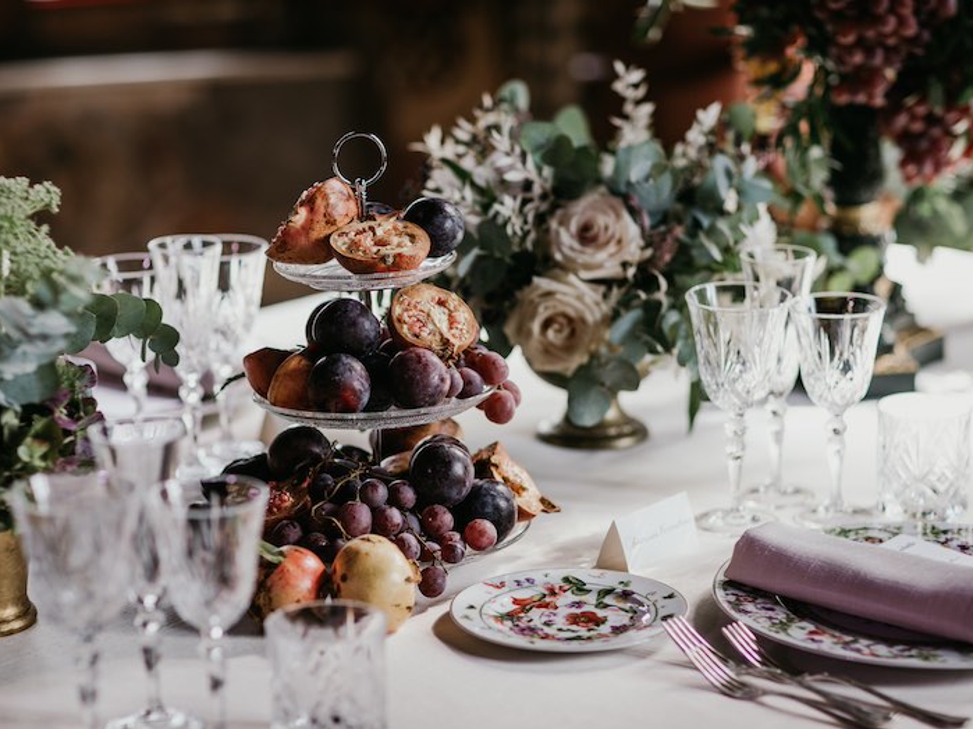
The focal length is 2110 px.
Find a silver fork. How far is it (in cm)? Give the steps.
Location: (897, 704)
Opposite edges: (721, 632), (958, 726)
Size in pixels = sqrt((958 - 721)^2 + (726 - 632)^2) = 255 px
Real size: about 17.1 cm
Distance from the camera = focal length * real size / size in pixels = 2110 * 17.1 / 255 = 141.5 cm
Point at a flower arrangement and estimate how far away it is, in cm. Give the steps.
Location: (595, 231)
Opposite edges: (425, 189), (773, 237)
Size in pixels = sqrt((773 - 425)^2 + (237 - 189)^2) = 351 px
Real size: about 30.9 cm
Distance from the camera = focal length * real size / size in pixels = 2110 * 30.9 / 351 = 185.8 cm
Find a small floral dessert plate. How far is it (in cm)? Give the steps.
Location: (565, 608)
Opposite edges: (451, 611), (685, 608)
Size in pixels = sqrt((685 - 451)^2 + (611 - 608)^2) = 234 px
Real size: about 16.4 cm
Distance from the camera = focal length * real size / size in pixels = 2110 * 16.4 / 234 = 147.9 cm
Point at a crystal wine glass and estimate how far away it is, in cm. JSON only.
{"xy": [77, 561], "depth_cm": 123.6}
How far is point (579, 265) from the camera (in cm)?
183.1
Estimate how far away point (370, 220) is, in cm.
158.5
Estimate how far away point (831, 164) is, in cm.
212.2
